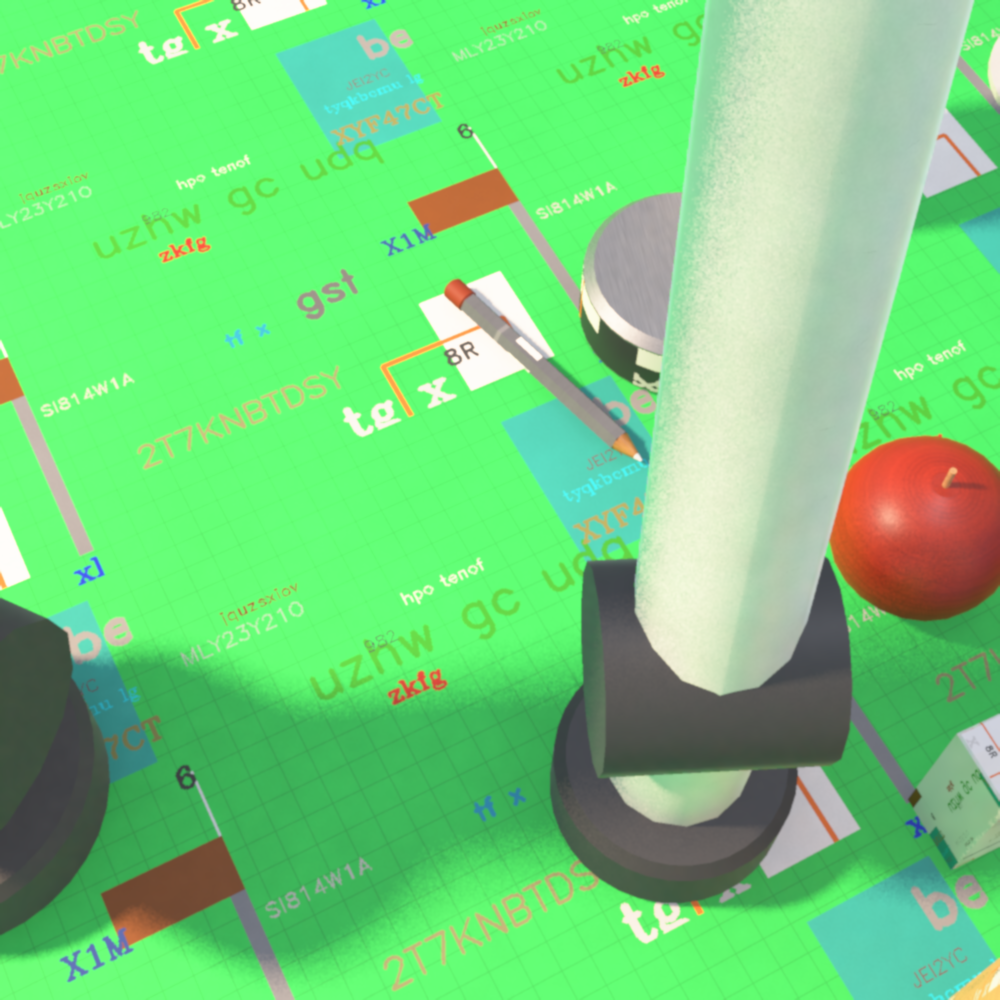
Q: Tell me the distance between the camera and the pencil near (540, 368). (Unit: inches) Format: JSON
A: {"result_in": 25.4}
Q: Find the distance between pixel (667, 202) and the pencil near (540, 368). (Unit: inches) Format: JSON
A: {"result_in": 3.5}
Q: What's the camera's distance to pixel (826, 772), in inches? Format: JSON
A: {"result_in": 22.5}
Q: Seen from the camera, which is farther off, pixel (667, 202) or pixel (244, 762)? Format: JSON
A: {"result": "pixel (667, 202)"}
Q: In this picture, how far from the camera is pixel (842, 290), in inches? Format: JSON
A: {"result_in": 12.8}
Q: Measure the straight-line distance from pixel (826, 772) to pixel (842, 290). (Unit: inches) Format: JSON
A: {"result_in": 11.4}
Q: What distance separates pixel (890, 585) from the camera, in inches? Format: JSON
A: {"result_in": 22.2}
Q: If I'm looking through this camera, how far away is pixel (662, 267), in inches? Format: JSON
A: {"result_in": 25.2}
